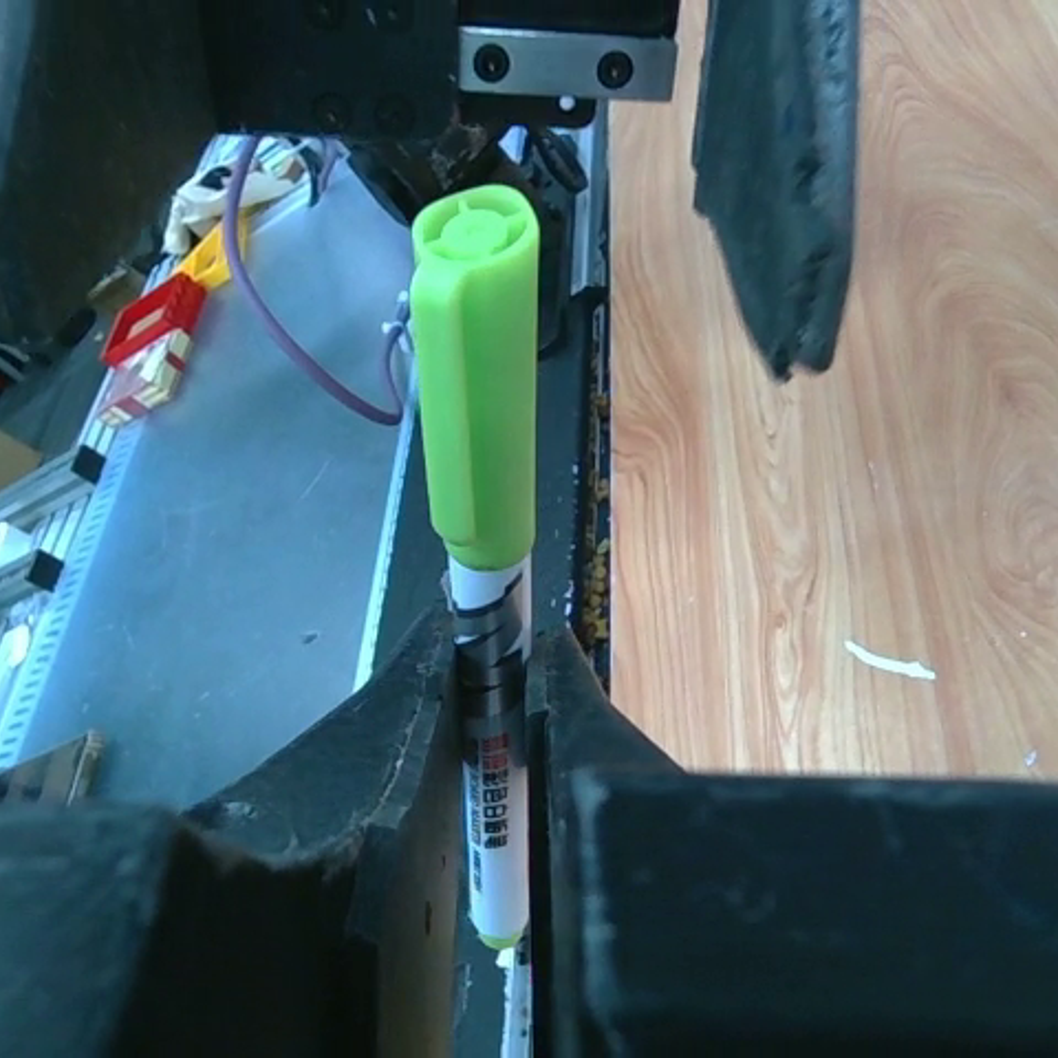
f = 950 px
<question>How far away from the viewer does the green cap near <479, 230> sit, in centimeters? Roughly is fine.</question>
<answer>Approx. 9 cm</answer>
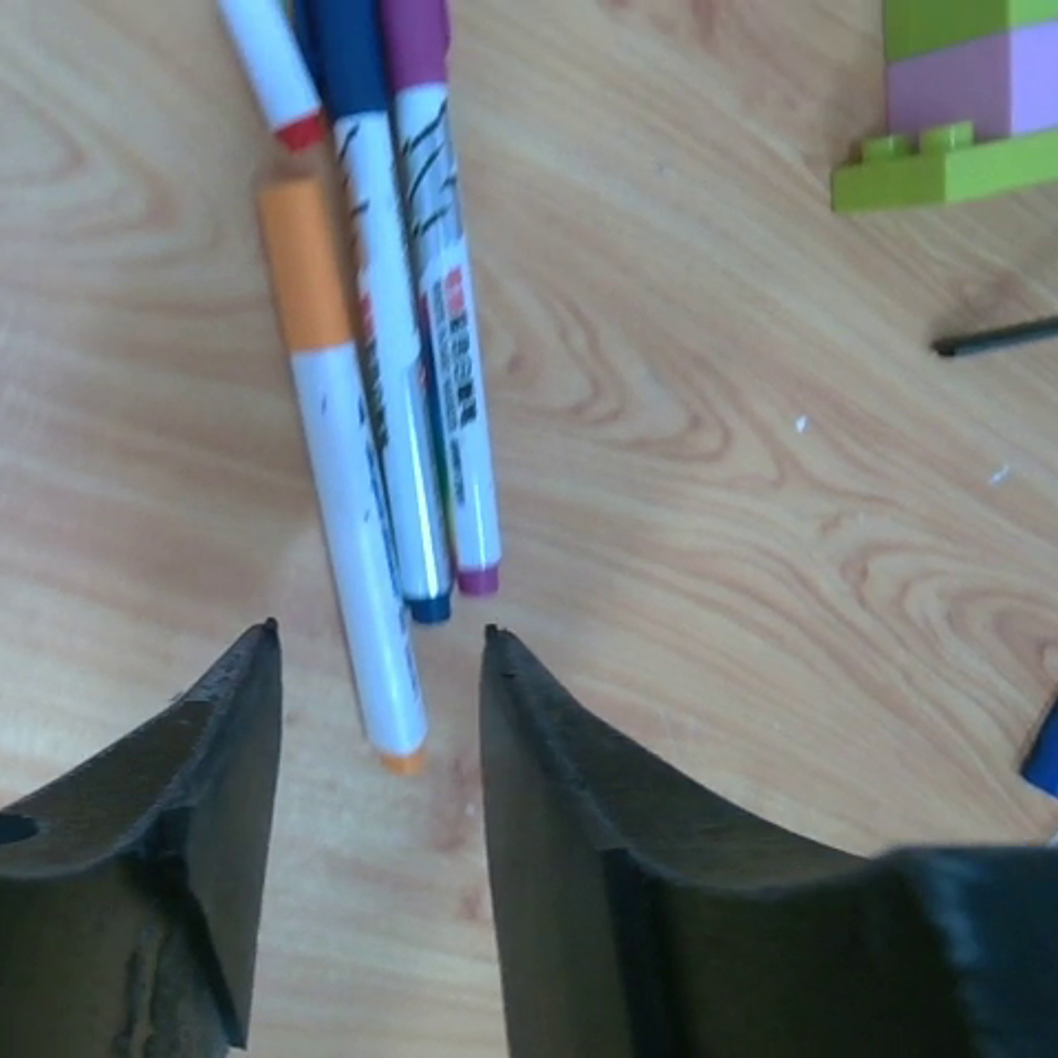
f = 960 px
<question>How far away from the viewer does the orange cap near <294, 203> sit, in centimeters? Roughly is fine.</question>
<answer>Approx. 17 cm</answer>
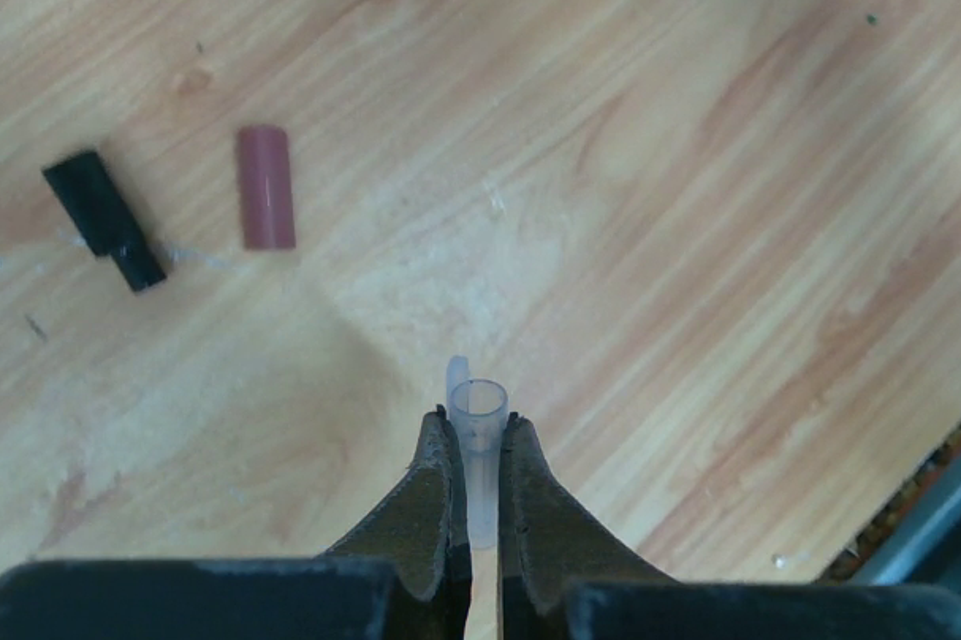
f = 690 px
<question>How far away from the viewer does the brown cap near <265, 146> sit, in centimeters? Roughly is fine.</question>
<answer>Approx. 17 cm</answer>
